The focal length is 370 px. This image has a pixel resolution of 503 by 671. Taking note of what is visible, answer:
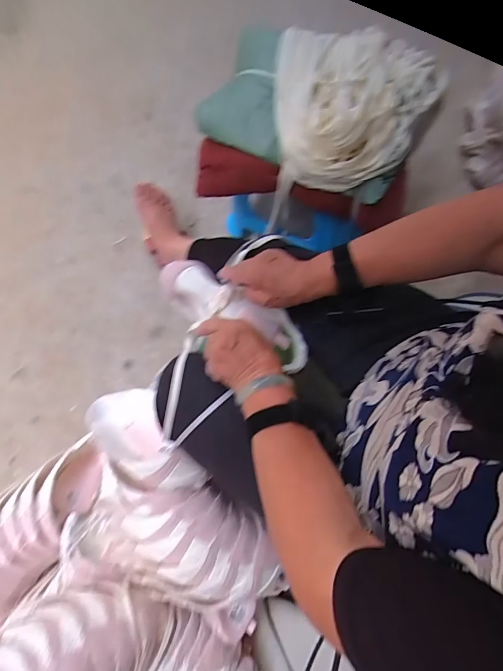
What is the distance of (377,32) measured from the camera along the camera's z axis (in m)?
0.615

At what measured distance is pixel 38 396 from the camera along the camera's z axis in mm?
858

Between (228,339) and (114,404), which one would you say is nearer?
(228,339)

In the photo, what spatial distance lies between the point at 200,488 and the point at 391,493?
0.368 metres

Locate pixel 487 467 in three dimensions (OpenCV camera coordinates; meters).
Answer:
(0.135, 0.075, 0.214)

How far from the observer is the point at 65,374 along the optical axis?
857 millimetres

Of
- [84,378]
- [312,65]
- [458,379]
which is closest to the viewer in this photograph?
[458,379]

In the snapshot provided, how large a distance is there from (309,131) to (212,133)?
0.733 feet

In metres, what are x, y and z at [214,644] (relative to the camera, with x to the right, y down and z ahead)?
(-0.056, 0.472, 0.572)

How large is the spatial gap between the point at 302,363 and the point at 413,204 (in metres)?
0.701

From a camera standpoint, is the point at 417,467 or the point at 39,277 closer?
the point at 417,467

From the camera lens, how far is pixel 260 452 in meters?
0.355

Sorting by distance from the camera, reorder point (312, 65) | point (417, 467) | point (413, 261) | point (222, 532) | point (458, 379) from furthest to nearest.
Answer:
point (312, 65) > point (222, 532) > point (413, 261) > point (458, 379) > point (417, 467)

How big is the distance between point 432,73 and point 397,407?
0.558 m

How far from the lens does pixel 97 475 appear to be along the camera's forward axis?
77.7 centimetres

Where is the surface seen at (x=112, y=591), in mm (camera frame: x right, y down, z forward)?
(-209, 384, 562)

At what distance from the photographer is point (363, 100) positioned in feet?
1.802

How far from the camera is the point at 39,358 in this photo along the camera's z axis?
2.853 feet

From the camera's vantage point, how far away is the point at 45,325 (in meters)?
0.894

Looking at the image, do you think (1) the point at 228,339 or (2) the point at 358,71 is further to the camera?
(2) the point at 358,71

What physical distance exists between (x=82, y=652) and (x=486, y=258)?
664 mm

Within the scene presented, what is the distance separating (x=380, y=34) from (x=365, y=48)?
51mm

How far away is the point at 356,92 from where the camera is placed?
54.9cm
